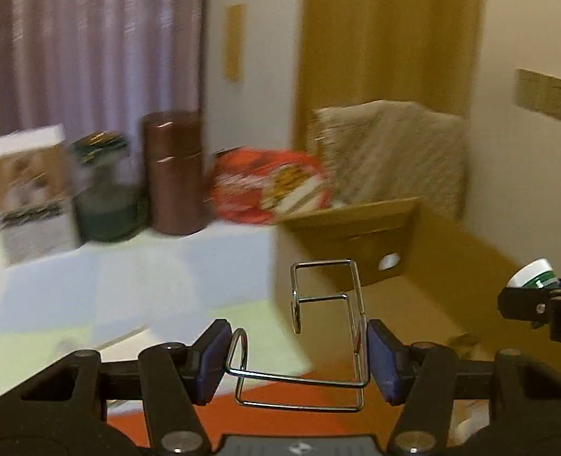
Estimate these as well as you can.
### Distance from camera: which is greater, the checked pale cloth at (x=58, y=285) or the brown cylindrical canister at (x=173, y=170)?
the brown cylindrical canister

### I'd like to know how much farther the white printed carton at (x=25, y=193) is than the surface at (x=315, y=330) from where the camera is. No need to be exact.
113 mm

### Estimate the real-world distance between the brown cylindrical canister at (x=173, y=170) and the white printed carton at (x=25, y=193). No need to be exact.
237 mm

### Going by depth from the camera, is the red food packet at (x=269, y=184) the nearer one relative to the open brown cardboard box at (x=420, y=260)?
nope

